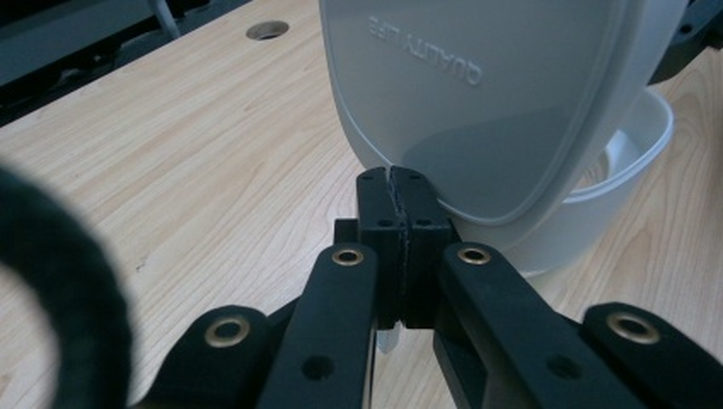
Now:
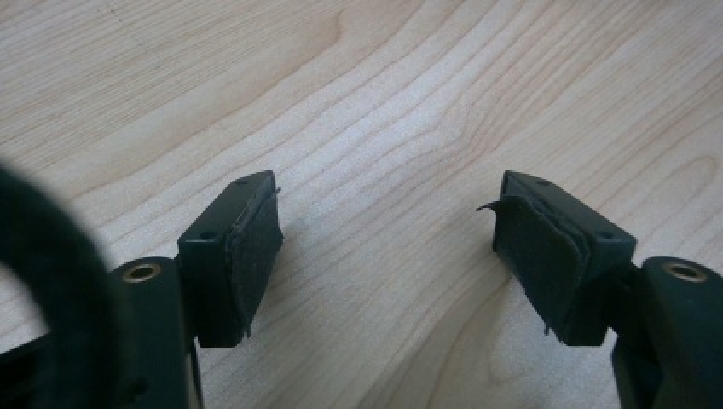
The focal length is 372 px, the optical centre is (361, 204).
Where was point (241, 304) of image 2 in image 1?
on the gripper
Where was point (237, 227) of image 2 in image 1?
on the gripper
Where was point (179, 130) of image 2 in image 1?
out of view
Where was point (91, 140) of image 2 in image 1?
out of view
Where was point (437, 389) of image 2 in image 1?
out of view
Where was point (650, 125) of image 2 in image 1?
out of view
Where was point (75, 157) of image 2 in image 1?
out of view
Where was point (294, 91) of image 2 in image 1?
out of view
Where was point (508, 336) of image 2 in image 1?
out of view
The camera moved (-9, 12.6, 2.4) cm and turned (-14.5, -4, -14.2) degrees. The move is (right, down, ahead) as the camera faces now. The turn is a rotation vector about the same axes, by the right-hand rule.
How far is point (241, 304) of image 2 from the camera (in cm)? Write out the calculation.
Same point in image 1: it moves with the camera, so can't triangulate
Depth by eye ≈ 7.0 cm
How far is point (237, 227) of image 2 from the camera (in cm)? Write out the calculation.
Same point in image 1: it moves with the camera, so can't triangulate
Depth by eye ≈ 7.1 cm
